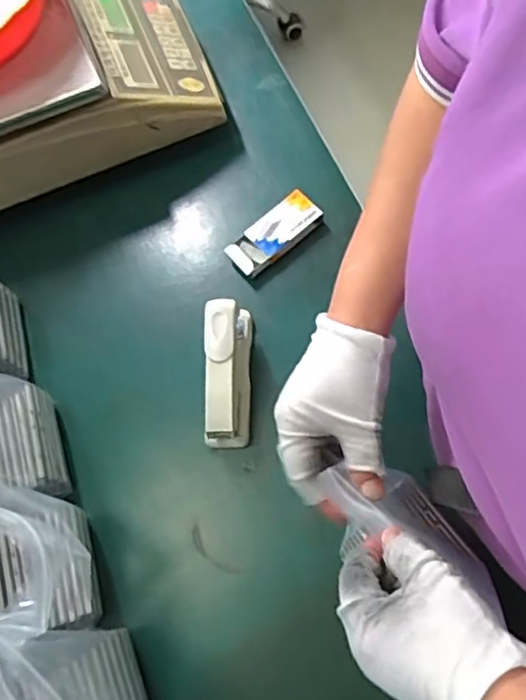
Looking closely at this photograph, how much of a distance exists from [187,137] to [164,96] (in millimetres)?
49

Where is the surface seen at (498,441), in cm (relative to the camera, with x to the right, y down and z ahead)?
(9.6, 3.7, 23.8)

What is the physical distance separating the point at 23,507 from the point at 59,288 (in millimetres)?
240

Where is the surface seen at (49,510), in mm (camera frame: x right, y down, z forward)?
(-149, 116, 459)

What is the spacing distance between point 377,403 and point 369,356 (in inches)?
1.18

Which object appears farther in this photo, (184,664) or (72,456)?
(72,456)

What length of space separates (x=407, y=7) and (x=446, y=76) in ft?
5.660

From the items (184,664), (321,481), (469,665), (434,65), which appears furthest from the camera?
(184,664)

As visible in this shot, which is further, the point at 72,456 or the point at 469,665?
the point at 72,456

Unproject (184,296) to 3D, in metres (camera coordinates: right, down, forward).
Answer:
(-0.070, -0.050, 0.588)

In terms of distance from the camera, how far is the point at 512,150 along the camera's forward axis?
215 millimetres

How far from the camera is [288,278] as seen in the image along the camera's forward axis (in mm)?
572

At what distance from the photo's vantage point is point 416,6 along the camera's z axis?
179.3 centimetres

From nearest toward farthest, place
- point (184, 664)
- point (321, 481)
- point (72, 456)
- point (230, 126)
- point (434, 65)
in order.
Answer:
point (434, 65), point (321, 481), point (184, 664), point (72, 456), point (230, 126)

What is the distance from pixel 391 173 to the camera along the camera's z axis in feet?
1.178

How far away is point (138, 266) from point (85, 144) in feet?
0.388

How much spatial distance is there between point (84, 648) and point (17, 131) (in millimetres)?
417

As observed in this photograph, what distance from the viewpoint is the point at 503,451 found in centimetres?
23.7

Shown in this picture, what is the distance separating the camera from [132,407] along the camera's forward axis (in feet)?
1.841

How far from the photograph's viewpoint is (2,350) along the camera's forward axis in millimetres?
534

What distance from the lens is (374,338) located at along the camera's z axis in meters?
0.366

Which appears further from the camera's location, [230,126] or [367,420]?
[230,126]

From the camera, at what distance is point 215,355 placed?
1.650 ft
